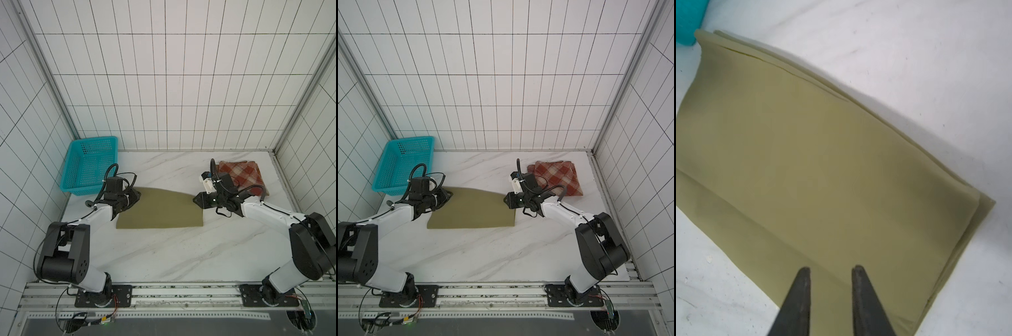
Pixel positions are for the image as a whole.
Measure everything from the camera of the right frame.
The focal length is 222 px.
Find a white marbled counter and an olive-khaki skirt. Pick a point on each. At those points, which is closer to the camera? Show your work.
White marbled counter: at (967, 39), depth ≈ 19.2 cm
Olive-khaki skirt: at (797, 160), depth ≈ 24.5 cm
Comparison: 19.2 < 24.5
Answer: white marbled counter
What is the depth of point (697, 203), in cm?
30.1
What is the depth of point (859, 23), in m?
0.246
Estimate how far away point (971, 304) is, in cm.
15.5
